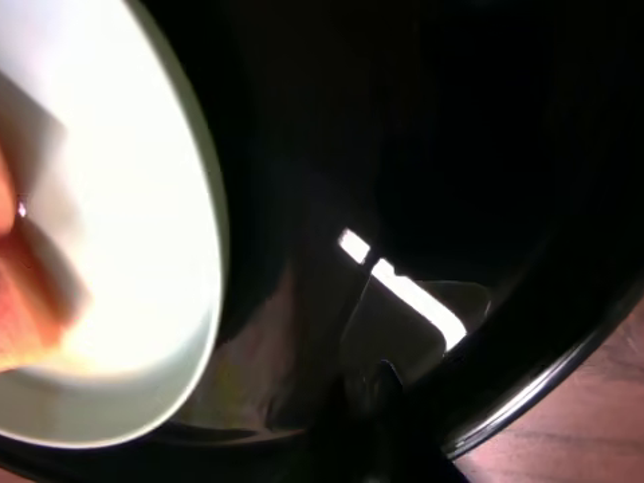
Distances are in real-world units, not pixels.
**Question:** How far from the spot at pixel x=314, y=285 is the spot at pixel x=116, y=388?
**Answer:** about 3.3 inches

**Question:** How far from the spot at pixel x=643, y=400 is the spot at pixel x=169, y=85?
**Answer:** about 5.9 inches

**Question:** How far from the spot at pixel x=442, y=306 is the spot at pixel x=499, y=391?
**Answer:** about 1.2 inches

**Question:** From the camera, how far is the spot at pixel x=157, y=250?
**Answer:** about 5.1 inches

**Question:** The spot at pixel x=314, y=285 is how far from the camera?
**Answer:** about 5.1 inches

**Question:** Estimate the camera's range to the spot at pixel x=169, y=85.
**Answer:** about 4.2 inches

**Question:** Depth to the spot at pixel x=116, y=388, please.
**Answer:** about 6.2 inches

